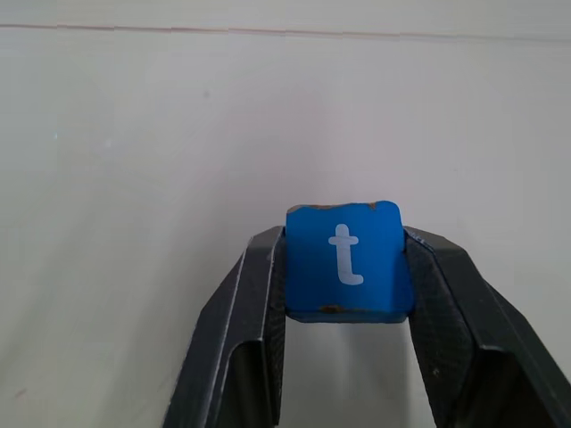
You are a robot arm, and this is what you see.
What's the distance from my viewpoint to the point at (288, 225)?
A: 188 millimeters
B: 353 millimeters
C: 100 millimeters
D: 661 millimeters
Answer: C
How far does the point at (365, 220) lie from the point of view of this shot?
A: 150 millimeters
B: 98 millimeters
Answer: B
In three-dimensional space, how far apart are the point at (419, 338) and the point at (365, 220)?
A: 33 millimeters
B: 19 millimeters
C: 108 millimeters
D: 60 millimeters
Answer: A
Find the depth of the point at (327, 129).
A: 159 millimeters
B: 231 millimeters
C: 335 millimeters
D: 486 millimeters
Answer: A
Estimate the true distance between the point at (288, 225) and the point at (327, 129).
A: 45 millimeters
B: 74 millimeters
Answer: B
Which one is deeper in the image, the point at (274, 380) or the point at (346, 275)?
A: the point at (346, 275)
B: the point at (274, 380)
Answer: A
Distance between the point at (274, 380) and the point at (346, 275) please
A: 18 millimeters
B: 34 millimeters
Answer: B
What's the camera's distance to the point at (223, 317)?
A: 128 millimeters
B: 65 millimeters
Answer: B
